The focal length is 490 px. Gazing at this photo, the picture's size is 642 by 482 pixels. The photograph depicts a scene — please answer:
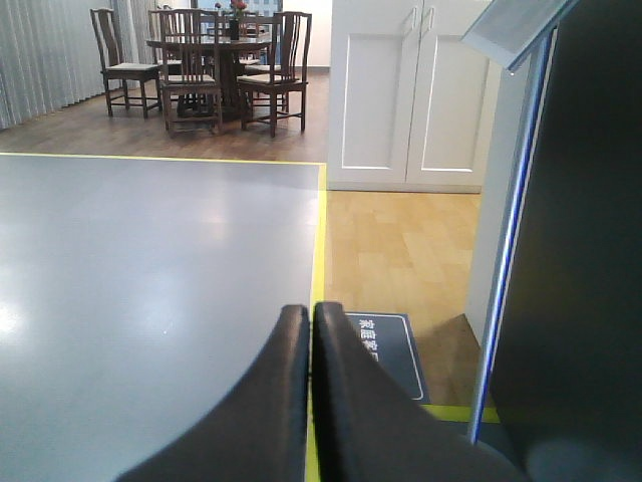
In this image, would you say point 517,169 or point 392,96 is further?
point 392,96

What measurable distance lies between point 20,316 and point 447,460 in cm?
201.7

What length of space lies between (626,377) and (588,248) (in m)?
0.228

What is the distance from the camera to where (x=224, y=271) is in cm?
205.7

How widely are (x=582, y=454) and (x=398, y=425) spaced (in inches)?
40.13

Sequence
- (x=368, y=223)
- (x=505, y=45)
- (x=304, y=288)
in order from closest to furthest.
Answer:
(x=505, y=45), (x=304, y=288), (x=368, y=223)

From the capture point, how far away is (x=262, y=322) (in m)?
1.718

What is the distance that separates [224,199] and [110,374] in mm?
1467

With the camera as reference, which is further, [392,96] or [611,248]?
[392,96]

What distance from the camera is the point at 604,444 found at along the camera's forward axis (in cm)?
81.9

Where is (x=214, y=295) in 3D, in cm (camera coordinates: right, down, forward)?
(-34.9, 26.9, 188.1)

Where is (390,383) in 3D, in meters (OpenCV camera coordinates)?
(0.014, 0.026, 0.082)

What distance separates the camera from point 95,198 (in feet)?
9.430

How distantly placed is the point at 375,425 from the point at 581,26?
3.531 ft

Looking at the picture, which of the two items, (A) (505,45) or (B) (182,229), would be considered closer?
(A) (505,45)

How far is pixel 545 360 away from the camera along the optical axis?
104.6 cm

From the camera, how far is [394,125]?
2874 mm

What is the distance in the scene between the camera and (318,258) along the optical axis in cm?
213.7

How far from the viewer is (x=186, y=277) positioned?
6.608 feet

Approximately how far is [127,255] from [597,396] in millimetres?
1873

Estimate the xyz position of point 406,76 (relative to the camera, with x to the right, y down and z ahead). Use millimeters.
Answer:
(561, -826, 2755)

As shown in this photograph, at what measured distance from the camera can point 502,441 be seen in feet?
4.093

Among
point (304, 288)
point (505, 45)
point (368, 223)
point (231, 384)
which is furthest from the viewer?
point (368, 223)
